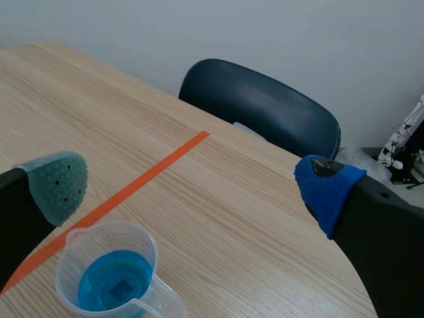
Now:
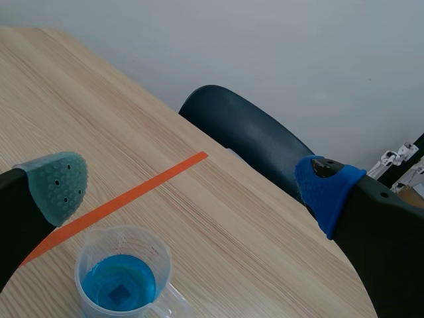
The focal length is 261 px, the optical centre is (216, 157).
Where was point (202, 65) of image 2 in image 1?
[201, 42]
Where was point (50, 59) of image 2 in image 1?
[44, 71]
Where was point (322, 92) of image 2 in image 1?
[338, 40]
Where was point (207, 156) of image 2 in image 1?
[208, 134]
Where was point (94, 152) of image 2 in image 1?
[91, 153]
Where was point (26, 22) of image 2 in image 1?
[25, 42]
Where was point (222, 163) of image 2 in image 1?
[226, 139]
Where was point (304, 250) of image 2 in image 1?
hidden
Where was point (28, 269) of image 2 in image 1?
[33, 276]
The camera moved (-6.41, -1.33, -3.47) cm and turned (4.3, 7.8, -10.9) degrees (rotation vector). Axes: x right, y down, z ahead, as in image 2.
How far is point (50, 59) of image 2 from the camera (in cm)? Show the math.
Same point in image 1: (44, 71)
Lens distortion: small
Without the rotation = (44, 71) rotated by (-4.3, -7.8, 10.9) degrees = (14, 48)
Parallax in x = 14 - 50 = -36 px
Pixels from centre = 14 - 216 = -202 px
Depth = (focal length · move right - pixels from centre · move ahead) / parallax = (261 · (-6.41) - (-202) · (-3.47)) / (-36) = (-1673.01 - 700.94) / (-36) = -2373.95 / (-36) = 65.9 cm
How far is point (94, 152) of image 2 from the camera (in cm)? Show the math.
Same point in image 1: (91, 153)
Lens distortion: small
Without the rotation = (91, 153) rotated by (-4.3, -7.8, 10.9) degrees = (46, 144)
Parallax in x = 46 - 94 = -48 px
Pixels from centre = 46 - 216 = -170 px
Depth = (focal length · move right - pixels from centre · move ahead) / parallax = (261 · (-6.41) - (-170) · (-3.47)) / (-48) = (-1673.01 - 589.9) / (-48) = -2262.91 / (-48) = 47.1 cm
